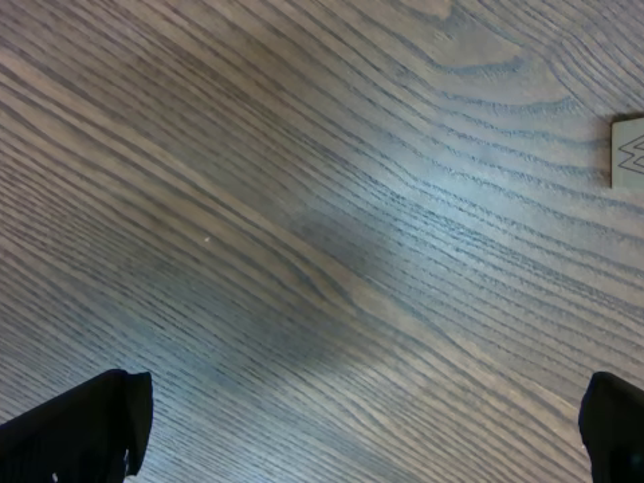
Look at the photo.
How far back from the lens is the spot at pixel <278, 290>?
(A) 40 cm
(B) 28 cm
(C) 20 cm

(C) 20 cm

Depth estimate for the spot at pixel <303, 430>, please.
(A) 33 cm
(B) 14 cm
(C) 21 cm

(C) 21 cm

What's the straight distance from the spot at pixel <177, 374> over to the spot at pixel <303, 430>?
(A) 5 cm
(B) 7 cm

(B) 7 cm

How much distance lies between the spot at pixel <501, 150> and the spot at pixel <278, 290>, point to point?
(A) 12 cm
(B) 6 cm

(A) 12 cm

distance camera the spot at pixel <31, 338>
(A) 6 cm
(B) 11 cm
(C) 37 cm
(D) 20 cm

(D) 20 cm

